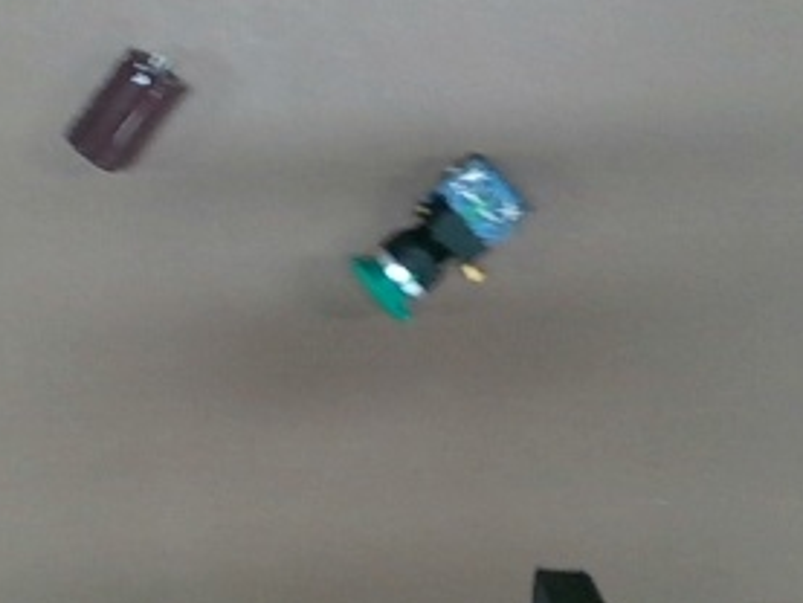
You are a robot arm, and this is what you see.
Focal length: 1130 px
(1) Can I get the width of the purple cylinder in meters? Just the number.
Solution: 0.031
(2) Can u tell how long the purple cylinder is
In meters, please. Just the number.
Solution: 0.056
(3) depth of the green-capped button
In meters, please. Just the number.
Solution: 0.497
